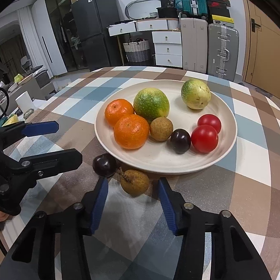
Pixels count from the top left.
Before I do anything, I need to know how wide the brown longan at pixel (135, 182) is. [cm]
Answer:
3 centimetres
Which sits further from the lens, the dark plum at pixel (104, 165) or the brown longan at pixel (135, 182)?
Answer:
the dark plum
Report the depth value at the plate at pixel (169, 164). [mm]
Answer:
140 millimetres
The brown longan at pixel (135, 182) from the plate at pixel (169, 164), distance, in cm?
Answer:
5 centimetres
